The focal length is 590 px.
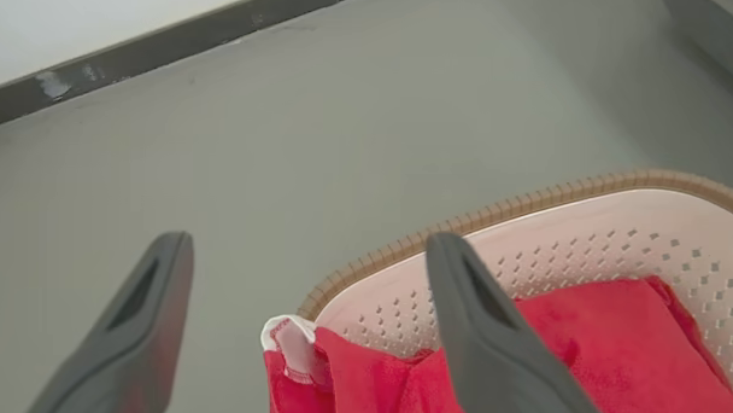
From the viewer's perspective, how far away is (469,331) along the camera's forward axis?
0.082 meters

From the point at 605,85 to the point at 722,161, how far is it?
13.8 centimetres

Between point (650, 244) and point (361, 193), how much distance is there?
0.266 metres

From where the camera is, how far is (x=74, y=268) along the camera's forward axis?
559 mm

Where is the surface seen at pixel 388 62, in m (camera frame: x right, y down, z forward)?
(0.025, -0.167, 0.685)

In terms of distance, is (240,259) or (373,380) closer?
(373,380)

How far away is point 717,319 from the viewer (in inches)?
15.75

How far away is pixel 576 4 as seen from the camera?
71.5 cm

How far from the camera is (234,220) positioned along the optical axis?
1.895 feet

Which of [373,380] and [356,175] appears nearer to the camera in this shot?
[373,380]

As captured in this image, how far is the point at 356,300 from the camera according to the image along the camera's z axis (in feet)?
1.213

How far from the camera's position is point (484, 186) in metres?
0.579

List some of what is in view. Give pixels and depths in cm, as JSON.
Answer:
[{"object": "clothing", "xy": [638, 350], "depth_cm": 34.7}]

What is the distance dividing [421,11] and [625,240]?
429 millimetres

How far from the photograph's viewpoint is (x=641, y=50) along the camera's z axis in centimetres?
66.4

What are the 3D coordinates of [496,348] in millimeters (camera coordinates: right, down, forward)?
(17, 19, 78)

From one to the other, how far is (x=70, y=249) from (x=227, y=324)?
0.193 m

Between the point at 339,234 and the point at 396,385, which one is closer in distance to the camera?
the point at 396,385
